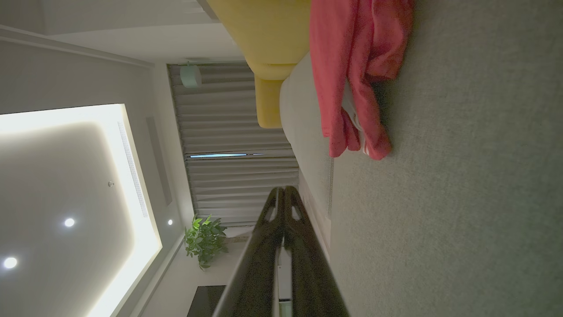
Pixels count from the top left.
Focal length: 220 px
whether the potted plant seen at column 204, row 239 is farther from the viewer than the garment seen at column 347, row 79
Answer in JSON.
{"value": true}

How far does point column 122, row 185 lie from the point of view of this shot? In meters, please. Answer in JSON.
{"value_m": 2.766}

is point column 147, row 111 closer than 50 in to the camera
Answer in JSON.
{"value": false}

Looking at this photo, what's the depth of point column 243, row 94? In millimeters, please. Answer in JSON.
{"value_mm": 3490}

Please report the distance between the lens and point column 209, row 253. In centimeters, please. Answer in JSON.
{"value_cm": 339.2}

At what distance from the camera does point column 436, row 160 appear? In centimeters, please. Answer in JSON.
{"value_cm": 14.6}

